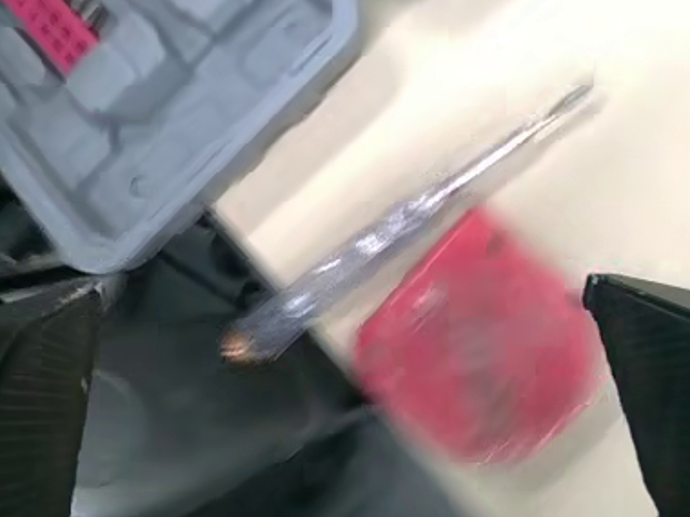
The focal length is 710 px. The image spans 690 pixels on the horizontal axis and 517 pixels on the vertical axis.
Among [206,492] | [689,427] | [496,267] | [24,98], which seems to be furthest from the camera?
[206,492]

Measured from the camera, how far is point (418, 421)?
20.5 cm

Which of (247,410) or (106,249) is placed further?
(247,410)

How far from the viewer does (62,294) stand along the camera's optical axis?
3.55 inches

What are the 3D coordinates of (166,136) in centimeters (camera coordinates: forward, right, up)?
(22.7, -5.8, 4.0)

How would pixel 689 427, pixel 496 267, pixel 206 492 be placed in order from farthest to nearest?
pixel 206 492, pixel 496 267, pixel 689 427

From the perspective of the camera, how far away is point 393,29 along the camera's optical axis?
8.70 inches

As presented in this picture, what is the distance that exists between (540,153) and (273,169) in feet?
0.264

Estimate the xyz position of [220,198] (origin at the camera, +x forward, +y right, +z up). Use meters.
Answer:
(0.228, -0.040, 0.019)

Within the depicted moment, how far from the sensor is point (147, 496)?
30.7cm

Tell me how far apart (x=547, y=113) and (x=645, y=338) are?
0.132 meters

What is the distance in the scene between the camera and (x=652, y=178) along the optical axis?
0.204 meters

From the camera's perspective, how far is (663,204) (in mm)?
203

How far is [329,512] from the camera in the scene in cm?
84.9

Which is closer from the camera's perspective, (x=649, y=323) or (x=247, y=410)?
(x=649, y=323)

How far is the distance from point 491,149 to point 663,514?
13.9cm

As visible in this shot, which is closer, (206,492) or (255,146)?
(255,146)

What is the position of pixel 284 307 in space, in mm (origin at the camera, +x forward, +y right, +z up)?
(221, -19, -15)

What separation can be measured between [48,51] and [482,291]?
161 mm

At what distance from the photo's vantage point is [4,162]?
0.225 meters

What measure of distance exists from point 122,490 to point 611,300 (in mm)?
253

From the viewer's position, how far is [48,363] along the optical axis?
0.079 meters
